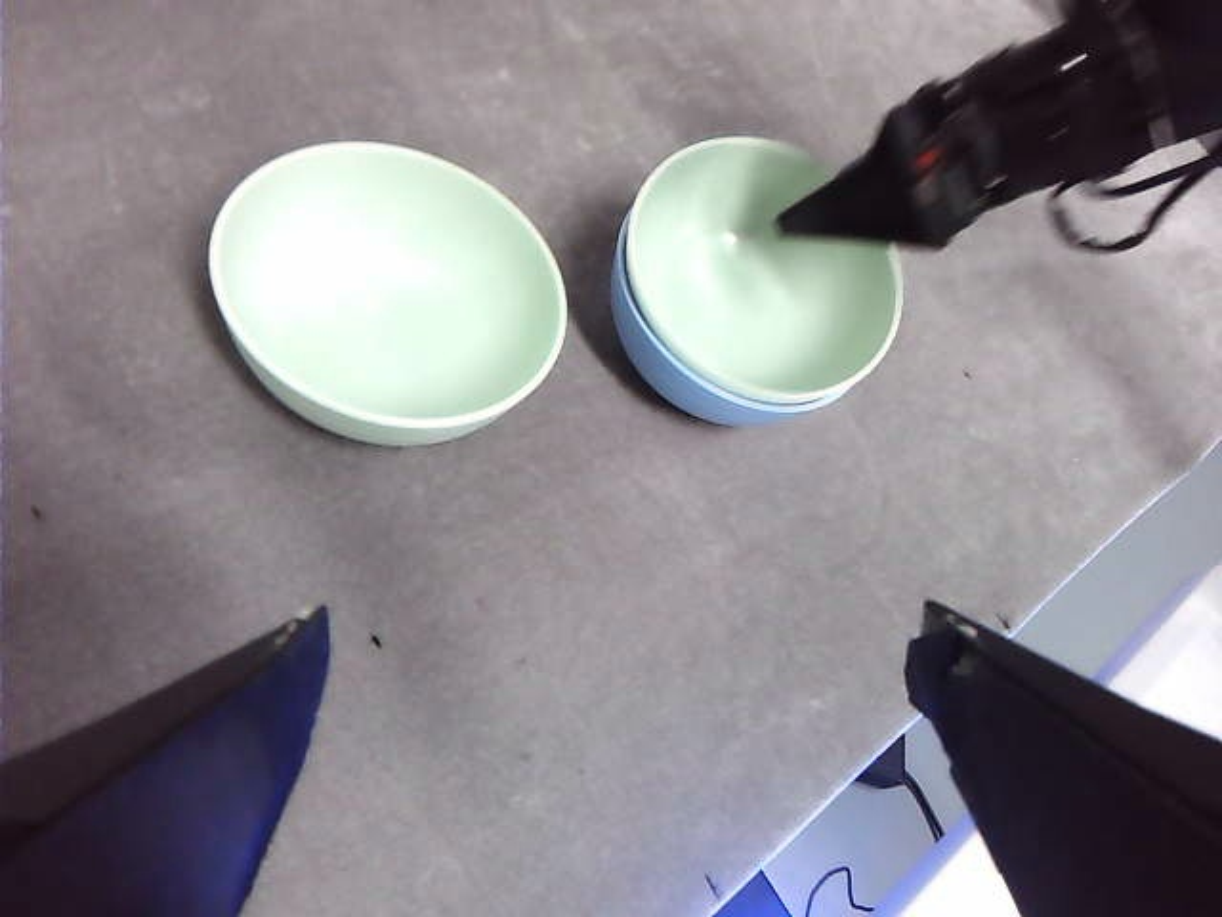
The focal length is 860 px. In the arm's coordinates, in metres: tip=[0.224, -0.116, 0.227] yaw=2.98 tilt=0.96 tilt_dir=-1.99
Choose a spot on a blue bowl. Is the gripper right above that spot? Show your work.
Blue bowl: pixel (697, 396)
Going straight down, the gripper lands at: (410, 866)
Error right in the picture ≈ 0.100 m
Error up in the picture ≈ 0.198 m
Picture right, in the arm's axes = (cos(yaw), sin(yaw)) = (cos(2.98), sin(2.98)) = (-0.987, 0.161)
Picture up, in the arm's axes = (-sin(yaw), cos(yaw)) = (-0.161, -0.987)
Move = error right × picture right + error up × picture up = 0.100 × (-0.987, 0.161) + 0.198 × (-0.161, -0.987) = (-0.131, -0.179) m
Target = tip + move = (0.224, -0.116) + (-0.131, -0.179) = (0.093, -0.295) m
Distance to move = √((-0.131)² + (-0.179)²) = 0.222 m
Lined up (within 0.02 m)? 0.222 ≥ 0.02, so no
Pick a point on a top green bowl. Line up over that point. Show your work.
Top green bowl: pixel (783, 319)
Going straight down, the gripper lands at: (410, 866)
Error right in the picture ≈ 0.157 m
Error up in the picture ≈ 0.267 m
Picture right, in the arm's axes = (cos(yaw), sin(yaw)) = (cos(2.98), sin(2.98)) = (-0.987, 0.161)
Picture up, in the arm's axes = (-sin(yaw), cos(yaw)) = (-0.161, -0.987)
Move = error right × picture right + error up × picture up = 0.157 × (-0.987, 0.161) + 0.267 × (-0.161, -0.987) = (-0.198, -0.238) m
Target = tip + move = (0.224, -0.116) + (-0.198, -0.238) = (0.026, -0.354) m
Distance to move = √((-0.198)² + (-0.238)²) = 0.310 m
Lined up before the move (within 0.02 m)? 0.310 ≥ 0.02, so no
